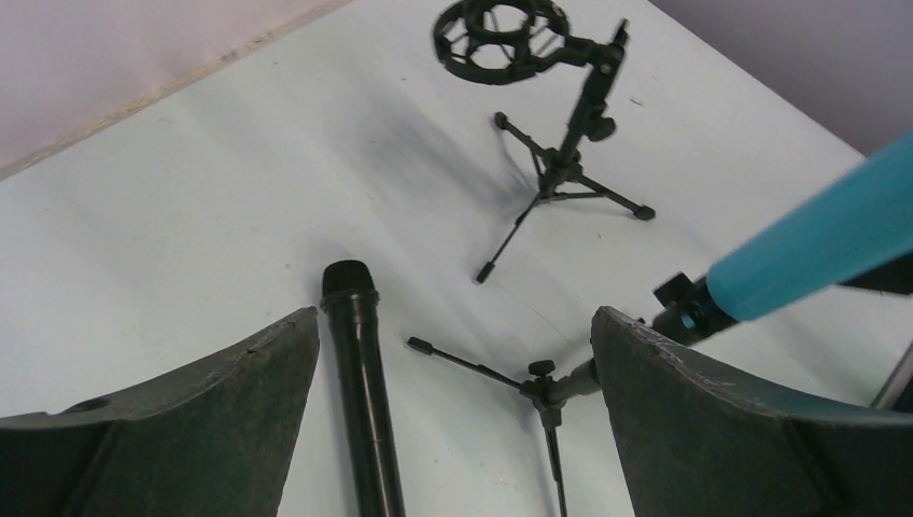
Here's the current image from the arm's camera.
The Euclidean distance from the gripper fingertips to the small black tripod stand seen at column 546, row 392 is 0.24 meters.
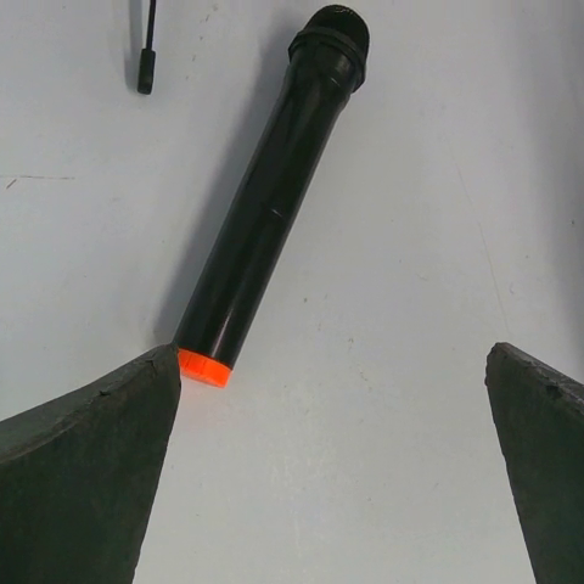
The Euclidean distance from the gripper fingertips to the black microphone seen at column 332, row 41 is 0.23 meters.
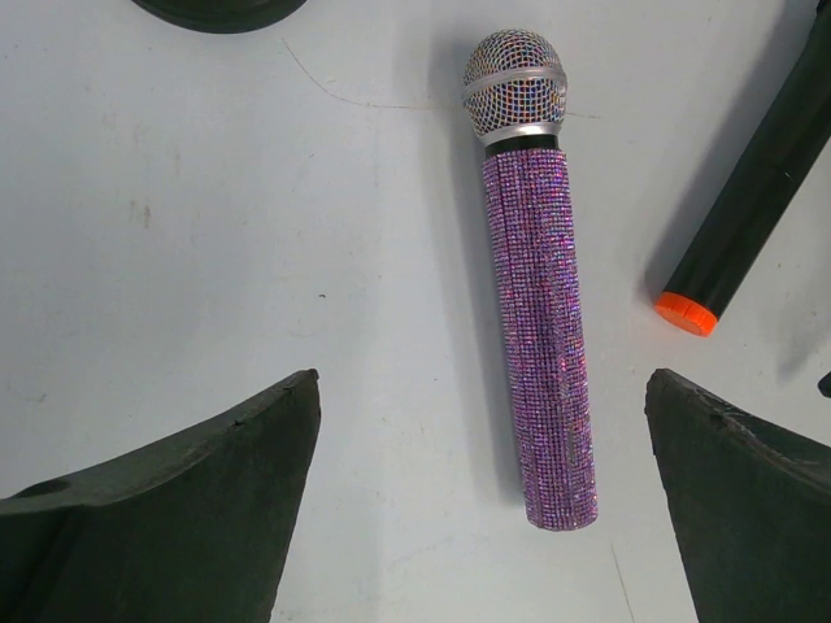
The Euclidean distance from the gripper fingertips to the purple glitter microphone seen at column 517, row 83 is 0.16 meters.
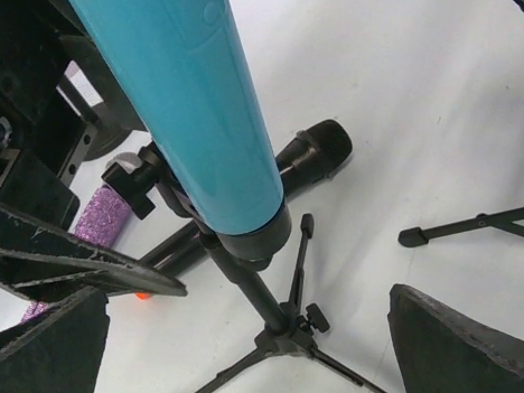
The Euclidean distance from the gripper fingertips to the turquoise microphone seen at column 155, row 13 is 0.08 meters.
